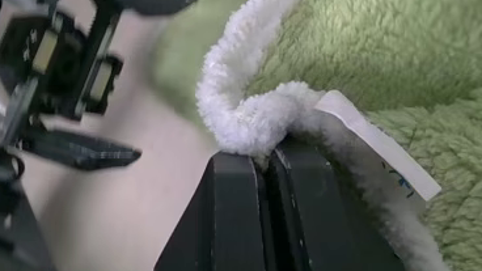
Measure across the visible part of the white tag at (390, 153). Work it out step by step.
True span ≈ 2.3 cm
Endpoints: (323, 97), (438, 193)
Span in pixels = sqrt((438 - 323)^2 + (193 - 97)^2) = 150 px
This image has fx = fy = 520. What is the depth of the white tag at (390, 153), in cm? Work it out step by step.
Distance = focal length * true span / span in pixels = 520 * 2.3 / 150 = 8.0 cm
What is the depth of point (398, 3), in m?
0.095
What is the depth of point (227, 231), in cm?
6.5
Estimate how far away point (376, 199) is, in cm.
8.1
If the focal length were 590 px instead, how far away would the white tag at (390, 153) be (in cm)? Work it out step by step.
Distance = focal length * true span / span in pixels = 590 * 2.3 / 150 = 9.0 cm
